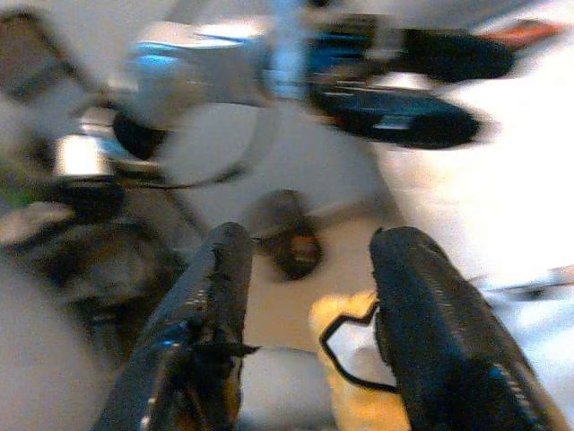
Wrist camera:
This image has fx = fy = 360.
Looking through the camera, pixel column 395, row 34 is about 8.8 in away.
The depth of pixel column 434, row 275 is 2.8 in.
The distance of pixel column 461, row 296 from pixel column 538, row 39 is about 26.3 in.
Pixel column 538, row 39 appears at a camera distance of 21.8 in.
